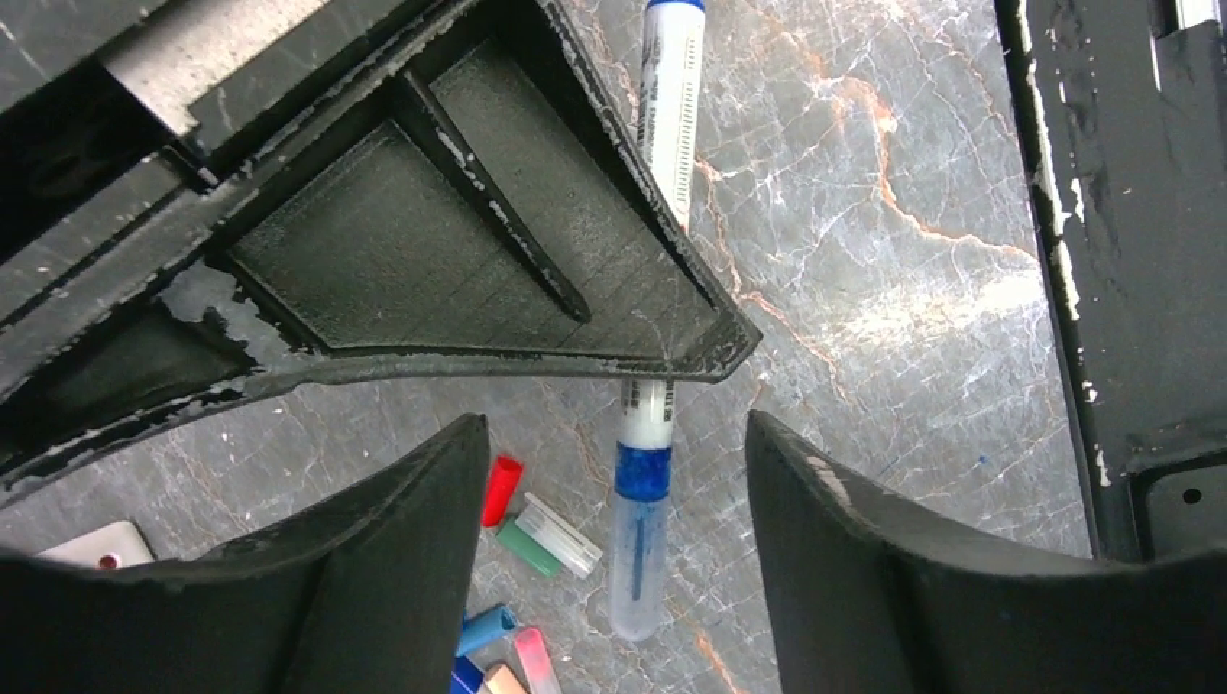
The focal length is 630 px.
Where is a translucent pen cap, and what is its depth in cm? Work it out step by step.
Location: (538, 521)
Endpoints: (525, 510), (593, 566)
Span in the image = sqrt((593 - 525)^2 + (566 - 510)^2) = 88 px
Physical span ≈ 3.9 cm
Depth = focal length * physical span / span in the image = 630 * 3.9 / 88 = 27.9 cm
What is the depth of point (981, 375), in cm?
24.3
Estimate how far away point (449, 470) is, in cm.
11.4
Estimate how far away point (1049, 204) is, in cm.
22.8
